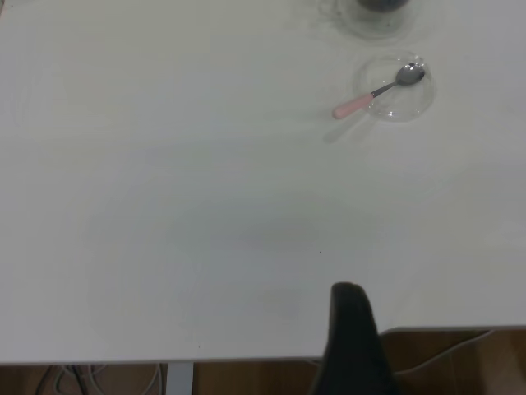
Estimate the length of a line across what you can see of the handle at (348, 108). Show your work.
True size ≈ 5.2 cm
Edges: (333, 116), (372, 96)
Apparent size = √((372 − 333)² + (116 − 96)²) = 44 px
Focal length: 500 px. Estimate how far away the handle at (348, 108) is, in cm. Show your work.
Depth = focal length × true size ÷ apparent size = 500 × 5.2 ÷ 44 = 59.1 cm
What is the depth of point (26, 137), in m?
0.559
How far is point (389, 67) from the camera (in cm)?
59.1
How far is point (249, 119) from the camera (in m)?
0.564
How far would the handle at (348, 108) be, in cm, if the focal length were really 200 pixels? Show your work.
Depth = focal length × true size ÷ apparent size = 200 × 5.2 ÷ 44 = 23.6 cm
